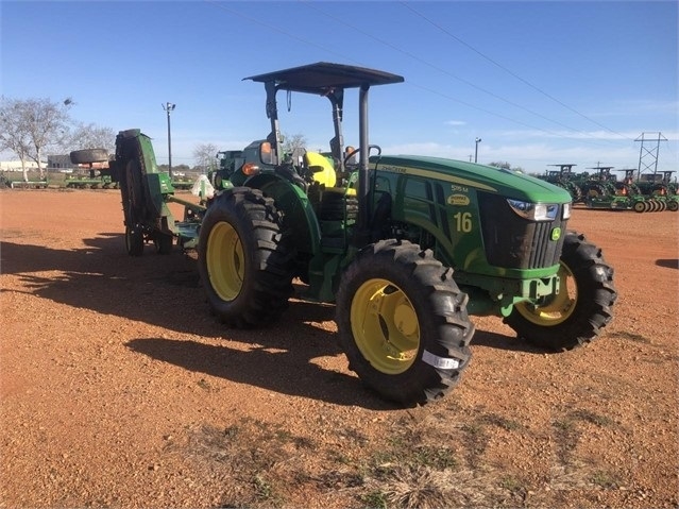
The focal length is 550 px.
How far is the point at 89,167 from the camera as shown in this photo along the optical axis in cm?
1084

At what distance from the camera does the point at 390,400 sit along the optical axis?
405cm

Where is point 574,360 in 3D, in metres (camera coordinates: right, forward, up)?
(2.14, 5.05, -0.97)

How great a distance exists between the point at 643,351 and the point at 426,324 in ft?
9.13

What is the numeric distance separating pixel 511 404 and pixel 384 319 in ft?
3.80

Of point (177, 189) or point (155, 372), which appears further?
point (177, 189)

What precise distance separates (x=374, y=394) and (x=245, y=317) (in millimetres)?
1847

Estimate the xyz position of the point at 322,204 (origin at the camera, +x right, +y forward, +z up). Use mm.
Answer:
(-185, 6027, 544)

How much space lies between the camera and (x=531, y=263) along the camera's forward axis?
436cm

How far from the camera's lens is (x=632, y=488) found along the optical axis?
309 centimetres

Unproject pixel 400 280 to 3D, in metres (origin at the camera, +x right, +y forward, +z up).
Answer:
(0.44, 4.00, -0.18)

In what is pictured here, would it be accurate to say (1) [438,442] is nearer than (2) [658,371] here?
Yes

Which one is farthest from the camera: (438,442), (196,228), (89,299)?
(196,228)

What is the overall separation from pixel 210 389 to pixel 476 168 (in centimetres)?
283

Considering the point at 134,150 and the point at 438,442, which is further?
the point at 134,150

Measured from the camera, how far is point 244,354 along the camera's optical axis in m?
5.01

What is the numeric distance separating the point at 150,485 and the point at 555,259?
3.45 metres

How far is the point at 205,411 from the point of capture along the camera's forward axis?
385 cm

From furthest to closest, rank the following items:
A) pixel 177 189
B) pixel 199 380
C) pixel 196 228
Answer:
pixel 177 189
pixel 196 228
pixel 199 380

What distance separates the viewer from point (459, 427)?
12.2ft

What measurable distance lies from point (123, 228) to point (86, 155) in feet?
14.0

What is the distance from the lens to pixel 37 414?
3.71m

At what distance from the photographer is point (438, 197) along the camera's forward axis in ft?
15.2
